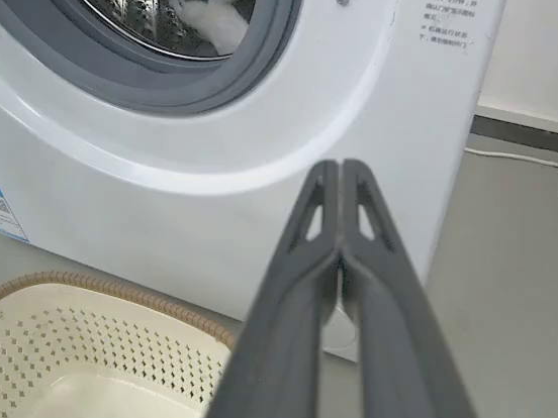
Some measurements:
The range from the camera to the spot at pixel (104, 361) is 62.1 centimetres.
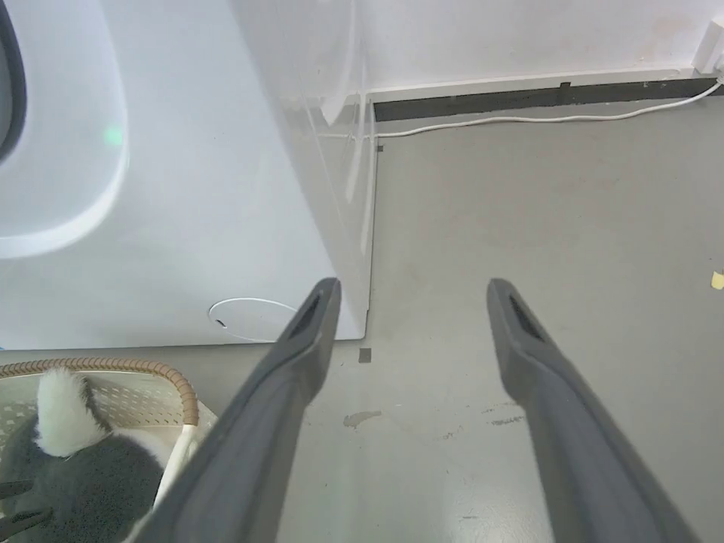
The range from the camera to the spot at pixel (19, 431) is 40.7 centimetres.
